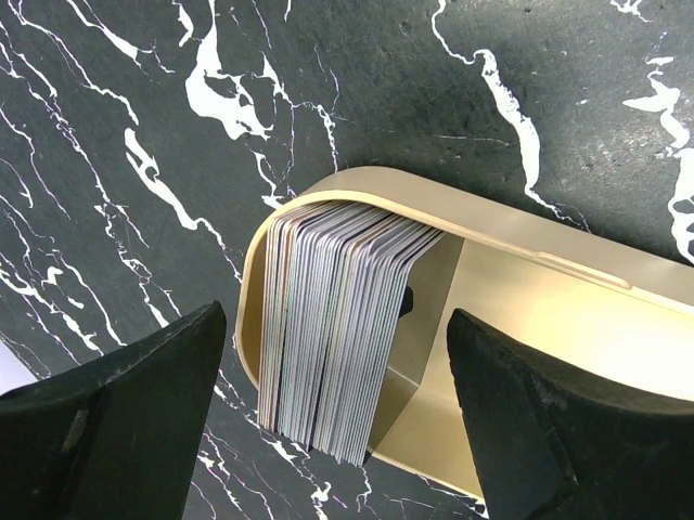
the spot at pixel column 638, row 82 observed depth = 12.5 cm
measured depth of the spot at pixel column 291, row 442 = 24.8 cm
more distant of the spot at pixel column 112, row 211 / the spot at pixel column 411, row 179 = The spot at pixel column 112, row 211
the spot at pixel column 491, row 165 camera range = 14.7 cm
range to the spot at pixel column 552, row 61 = 12.9 cm
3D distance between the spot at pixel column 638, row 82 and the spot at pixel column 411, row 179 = 7.2 cm
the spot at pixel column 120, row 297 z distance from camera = 23.7 cm
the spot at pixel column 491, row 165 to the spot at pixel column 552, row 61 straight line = 3.6 cm
